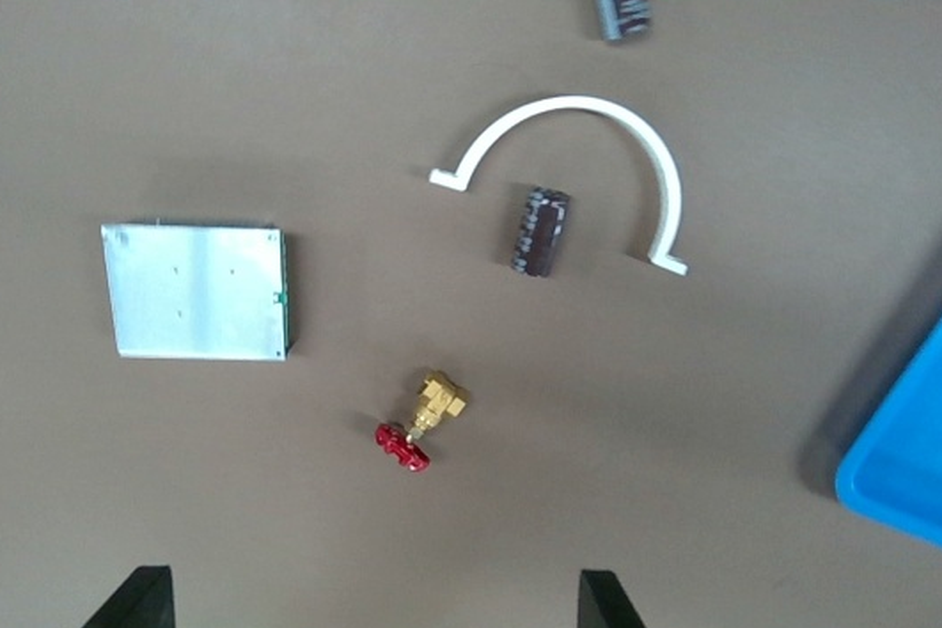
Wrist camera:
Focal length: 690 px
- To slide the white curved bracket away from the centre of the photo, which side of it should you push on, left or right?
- Left.
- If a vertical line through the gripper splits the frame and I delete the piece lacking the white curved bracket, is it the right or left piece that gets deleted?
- Left.
